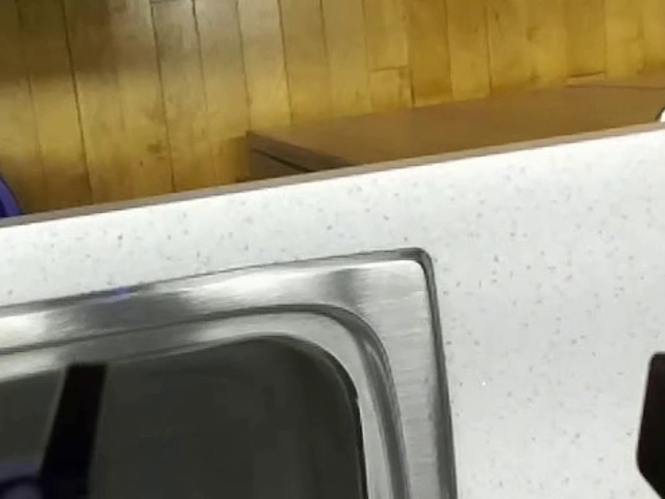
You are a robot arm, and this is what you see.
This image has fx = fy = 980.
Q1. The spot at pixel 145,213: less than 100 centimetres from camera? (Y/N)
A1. Y

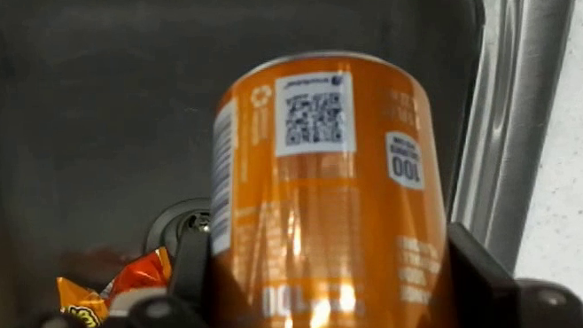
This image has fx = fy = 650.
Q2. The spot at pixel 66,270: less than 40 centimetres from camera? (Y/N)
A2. N

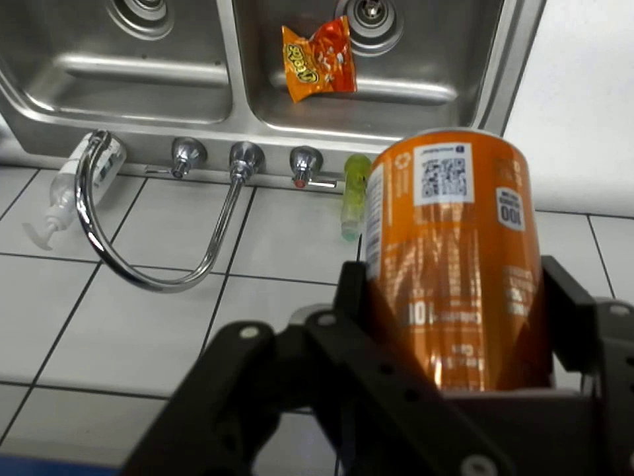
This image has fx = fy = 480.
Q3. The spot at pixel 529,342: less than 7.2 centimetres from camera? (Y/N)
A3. N

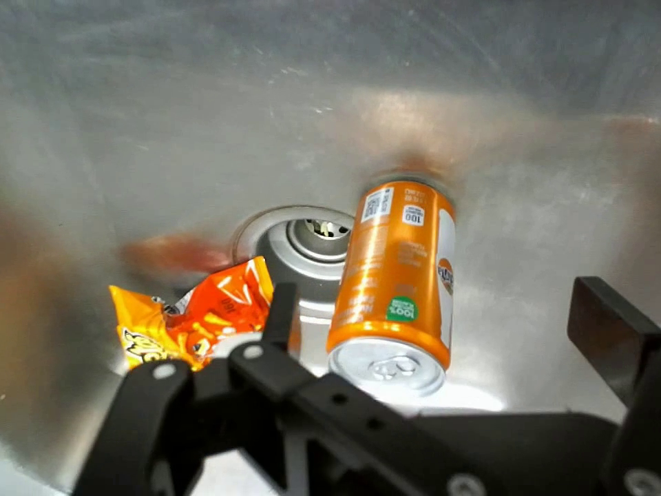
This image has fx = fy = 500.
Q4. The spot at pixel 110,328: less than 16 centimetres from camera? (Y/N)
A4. N

